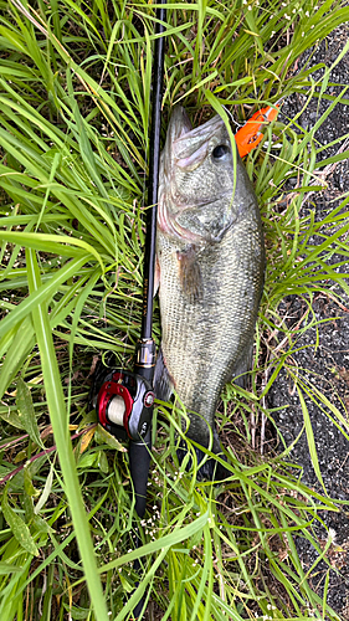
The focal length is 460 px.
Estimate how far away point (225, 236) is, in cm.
52.0
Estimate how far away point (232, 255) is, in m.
0.524
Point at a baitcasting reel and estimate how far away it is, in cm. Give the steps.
Pixel: (127, 395)
Endpoints: (119, 439), (139, 339)
Apparent size = sqrt((139 - 119)^2 + (439 - 339)^2) = 102 px
Real size ≈ 10.7 cm
Distance from the camera = focal length * real size / apparent size = 460 * 10.7 / 102 = 48.3 cm
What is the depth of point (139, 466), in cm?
50.0
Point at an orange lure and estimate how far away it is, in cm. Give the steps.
Pixel: (253, 129)
Endpoints: (239, 153), (276, 104)
Apparent size = sqrt((276 - 239)^2 + (153 - 104)^2) = 61 px
Real size ≈ 7.1 cm
Distance from the camera = focal length * real size / apparent size = 460 * 7.1 / 61 = 53.5 cm
